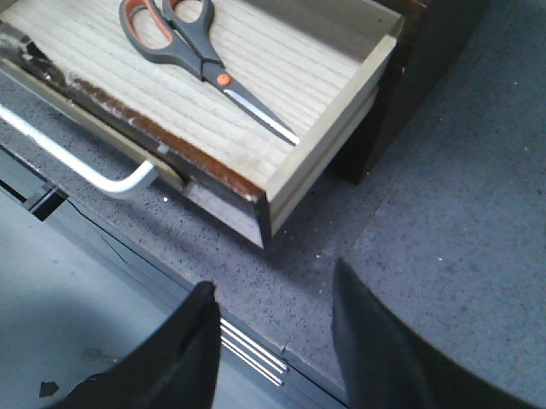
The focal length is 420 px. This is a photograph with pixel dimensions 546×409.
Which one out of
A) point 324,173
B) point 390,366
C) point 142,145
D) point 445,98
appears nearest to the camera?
point 390,366

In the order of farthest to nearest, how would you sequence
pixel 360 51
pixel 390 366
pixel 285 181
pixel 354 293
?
pixel 360 51 → pixel 285 181 → pixel 354 293 → pixel 390 366

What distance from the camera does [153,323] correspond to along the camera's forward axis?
1.194 metres

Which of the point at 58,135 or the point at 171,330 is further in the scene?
the point at 58,135

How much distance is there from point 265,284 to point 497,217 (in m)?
0.230

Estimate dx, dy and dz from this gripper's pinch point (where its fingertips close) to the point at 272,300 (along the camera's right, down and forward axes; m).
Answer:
(-0.001, 0.060, 0.249)

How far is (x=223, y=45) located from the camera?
0.340 meters

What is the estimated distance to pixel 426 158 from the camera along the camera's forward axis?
434 mm

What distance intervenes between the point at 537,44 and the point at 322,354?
45.1cm

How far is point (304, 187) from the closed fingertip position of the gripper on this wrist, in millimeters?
164

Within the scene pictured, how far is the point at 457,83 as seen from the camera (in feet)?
1.576

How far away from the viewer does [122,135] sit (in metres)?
0.257

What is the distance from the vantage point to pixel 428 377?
0.067m

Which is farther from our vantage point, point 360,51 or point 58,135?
point 58,135

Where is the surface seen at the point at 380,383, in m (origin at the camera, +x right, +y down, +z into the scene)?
(0.020, 0.033, 0.075)

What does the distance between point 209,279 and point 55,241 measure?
43.96 inches

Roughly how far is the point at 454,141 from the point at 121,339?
41.51 inches

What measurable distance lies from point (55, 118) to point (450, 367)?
480 mm

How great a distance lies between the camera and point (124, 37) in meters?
0.345

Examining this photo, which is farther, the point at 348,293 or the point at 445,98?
the point at 445,98

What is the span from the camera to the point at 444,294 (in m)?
0.368

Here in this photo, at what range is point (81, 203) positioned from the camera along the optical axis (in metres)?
0.413

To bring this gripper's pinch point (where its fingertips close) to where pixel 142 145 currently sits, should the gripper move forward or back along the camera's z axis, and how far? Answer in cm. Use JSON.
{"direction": "forward", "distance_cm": 13.3}

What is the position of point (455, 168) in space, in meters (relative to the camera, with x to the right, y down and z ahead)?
(0.187, -0.027, 0.429)

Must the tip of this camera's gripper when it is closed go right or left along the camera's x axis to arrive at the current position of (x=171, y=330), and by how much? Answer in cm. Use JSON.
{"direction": "left", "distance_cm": 2.3}

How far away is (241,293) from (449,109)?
30.0 cm

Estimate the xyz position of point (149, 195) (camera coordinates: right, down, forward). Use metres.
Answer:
(-0.119, 0.001, 0.414)
